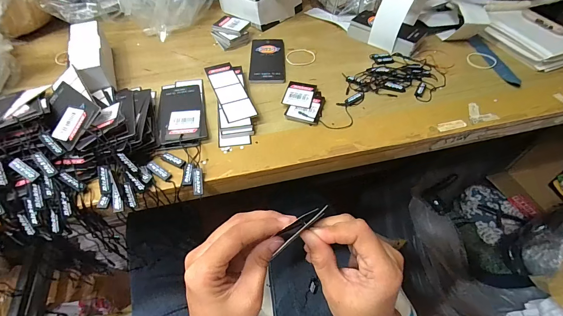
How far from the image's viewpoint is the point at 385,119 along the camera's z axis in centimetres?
36.4

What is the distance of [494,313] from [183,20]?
35.48 inches

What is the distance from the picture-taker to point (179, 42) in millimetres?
475

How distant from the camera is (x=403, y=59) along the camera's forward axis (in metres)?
0.44

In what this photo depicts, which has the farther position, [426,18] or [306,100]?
[426,18]

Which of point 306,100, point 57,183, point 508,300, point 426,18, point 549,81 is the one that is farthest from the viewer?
point 508,300

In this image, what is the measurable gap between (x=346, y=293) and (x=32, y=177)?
29.3 cm

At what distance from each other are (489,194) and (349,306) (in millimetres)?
807

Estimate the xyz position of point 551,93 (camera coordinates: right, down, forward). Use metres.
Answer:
(0.365, -0.087, 0.395)

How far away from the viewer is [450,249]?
0.74 m

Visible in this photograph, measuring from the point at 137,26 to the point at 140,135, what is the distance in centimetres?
28.9

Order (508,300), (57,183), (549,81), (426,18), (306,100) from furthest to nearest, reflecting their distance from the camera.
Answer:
1. (508,300)
2. (426,18)
3. (549,81)
4. (306,100)
5. (57,183)

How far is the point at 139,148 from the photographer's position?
307mm

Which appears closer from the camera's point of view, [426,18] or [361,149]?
[361,149]

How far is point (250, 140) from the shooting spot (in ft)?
1.11

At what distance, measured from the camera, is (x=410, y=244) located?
0.85 m

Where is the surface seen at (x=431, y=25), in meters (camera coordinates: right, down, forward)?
(0.259, -0.230, 0.507)

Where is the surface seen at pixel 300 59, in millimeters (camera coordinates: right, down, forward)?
(29, -148, 441)

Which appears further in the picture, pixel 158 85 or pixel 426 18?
pixel 426 18

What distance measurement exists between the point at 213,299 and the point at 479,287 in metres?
0.75

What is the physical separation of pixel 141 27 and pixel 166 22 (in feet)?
0.17

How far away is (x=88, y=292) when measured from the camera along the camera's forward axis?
83.3cm

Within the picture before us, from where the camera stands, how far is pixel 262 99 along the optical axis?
38.2 cm
